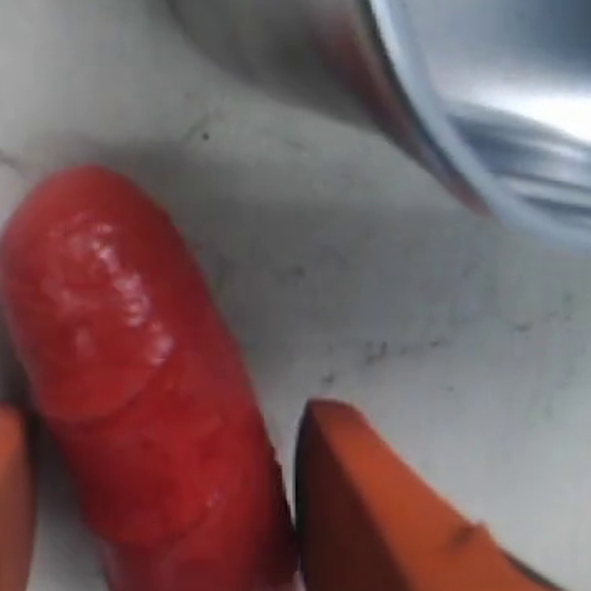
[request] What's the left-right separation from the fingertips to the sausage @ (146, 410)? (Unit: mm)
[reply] 3 mm to the left
